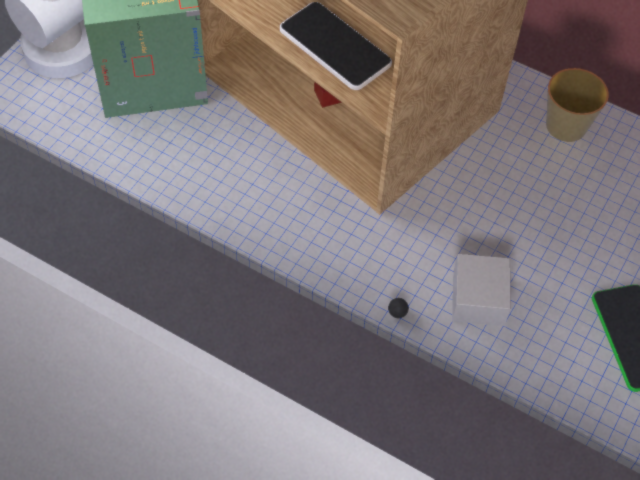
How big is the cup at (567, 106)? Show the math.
True size: about 10.8 cm
Opposite edges: (550, 132), (591, 72)
Size in the image = sqrt((591 - 550)^2 + (132 - 72)^2) = 73 px
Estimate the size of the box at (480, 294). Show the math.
True size: about 9.2 cm
Opposite edges: (480, 323), (482, 256)
Size in the image = sqrt((482 - 480)^2 + (323 - 256)^2) = 67 px
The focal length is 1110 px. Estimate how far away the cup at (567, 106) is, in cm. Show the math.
Distance = focal length * true size / size in the image = 1110 * 10.8 / 73 = 164.2 cm
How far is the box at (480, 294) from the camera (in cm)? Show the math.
Distance = focal length * true size / size in the image = 1110 * 9.2 / 67 = 152.4 cm
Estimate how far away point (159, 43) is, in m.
1.59
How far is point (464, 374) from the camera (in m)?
1.49
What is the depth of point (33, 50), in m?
1.72
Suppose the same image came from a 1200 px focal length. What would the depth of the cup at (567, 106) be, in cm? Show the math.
Distance = focal length * true size / size in the image = 1200 * 10.8 / 73 = 177.5 cm
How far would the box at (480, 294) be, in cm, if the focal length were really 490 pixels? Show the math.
Distance = focal length * true size / size in the image = 490 * 9.2 / 67 = 67.3 cm
